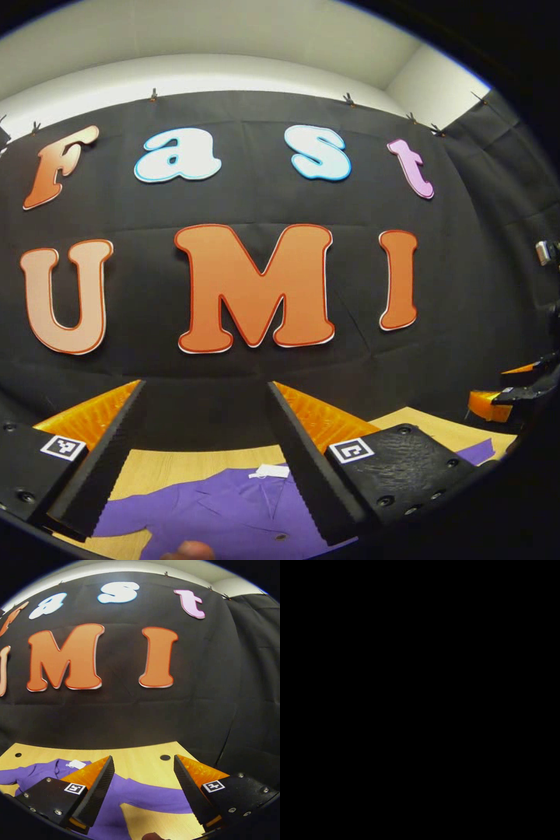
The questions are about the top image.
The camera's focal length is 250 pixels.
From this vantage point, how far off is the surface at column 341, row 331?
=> ~0.209 m
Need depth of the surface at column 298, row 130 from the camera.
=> ~0.223 m
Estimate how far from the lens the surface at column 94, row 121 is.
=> ~0.164 m
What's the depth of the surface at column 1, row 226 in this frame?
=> ~0.121 m
